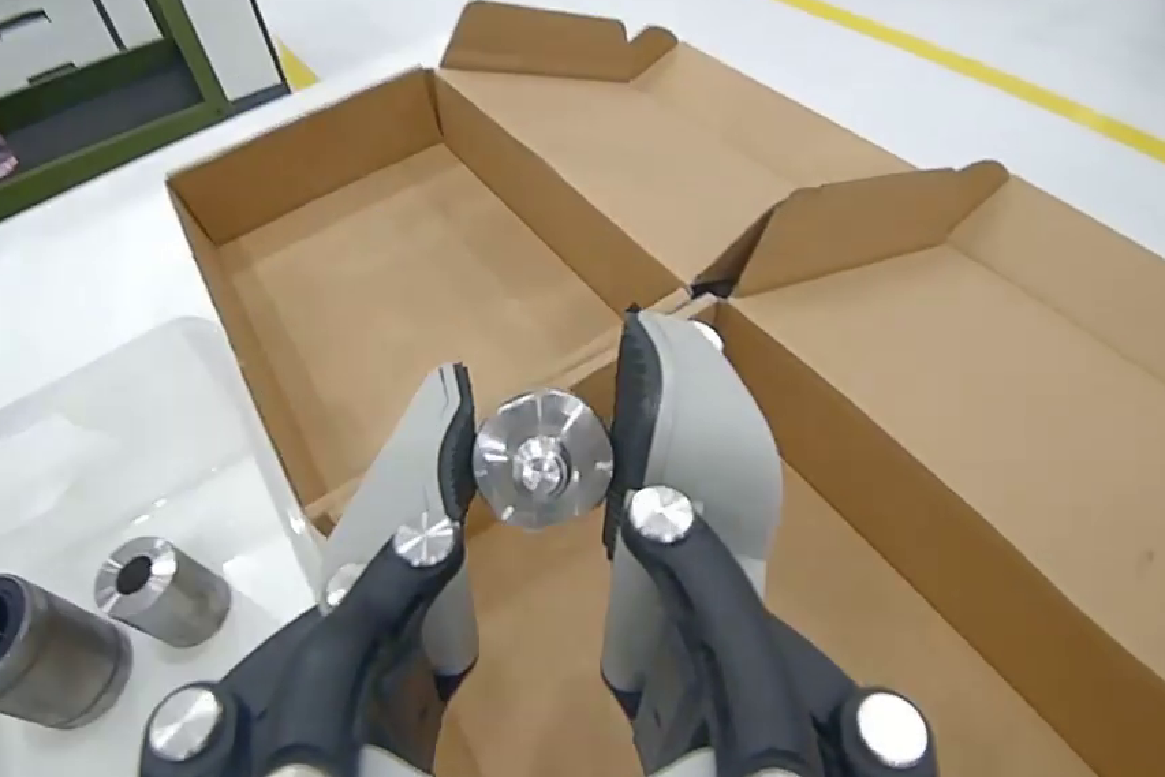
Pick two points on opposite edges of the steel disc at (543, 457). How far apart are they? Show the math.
Real span ~ 2.3 cm
Endpoints: (476, 476), (608, 440)
Span in the image = sqrt((608 - 476)**2 + (476 - 440)**2) = 137 px
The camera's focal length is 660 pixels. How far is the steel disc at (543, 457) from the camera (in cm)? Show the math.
Depth = focal length * real span / span in the image = 660 * 2.3 / 137 = 11.1 cm
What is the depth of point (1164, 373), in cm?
33.9
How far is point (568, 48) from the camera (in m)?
0.559
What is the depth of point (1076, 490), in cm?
26.1
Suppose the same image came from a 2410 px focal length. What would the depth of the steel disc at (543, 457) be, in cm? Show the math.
Depth = focal length * real span / span in the image = 2410 * 2.3 / 137 = 40.5 cm
